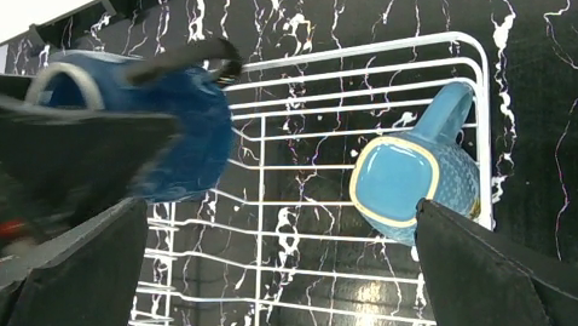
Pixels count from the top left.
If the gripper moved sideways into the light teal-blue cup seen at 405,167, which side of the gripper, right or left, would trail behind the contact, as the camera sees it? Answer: Left
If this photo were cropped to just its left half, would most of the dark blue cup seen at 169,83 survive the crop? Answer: Yes
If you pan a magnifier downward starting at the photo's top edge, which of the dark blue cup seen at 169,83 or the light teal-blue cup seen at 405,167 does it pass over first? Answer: The dark blue cup
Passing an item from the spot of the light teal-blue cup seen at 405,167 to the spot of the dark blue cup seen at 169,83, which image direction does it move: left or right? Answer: Left
